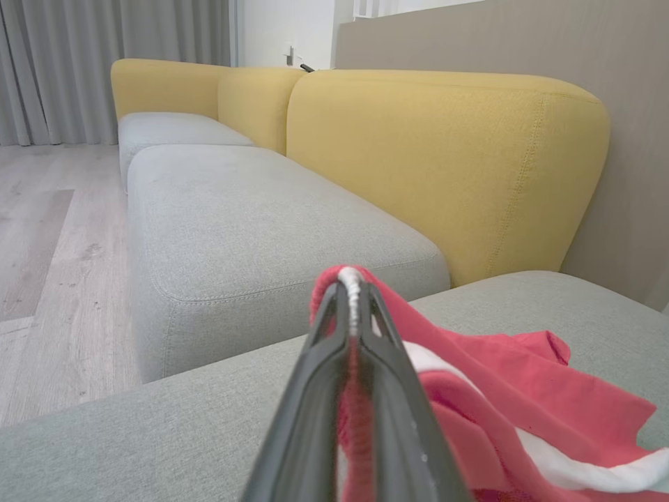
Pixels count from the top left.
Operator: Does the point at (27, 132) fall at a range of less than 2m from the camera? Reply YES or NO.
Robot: NO.
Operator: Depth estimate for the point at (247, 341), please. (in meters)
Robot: 0.49
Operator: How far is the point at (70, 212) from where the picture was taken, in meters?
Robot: 1.57
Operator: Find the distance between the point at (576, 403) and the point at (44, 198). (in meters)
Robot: 2.20
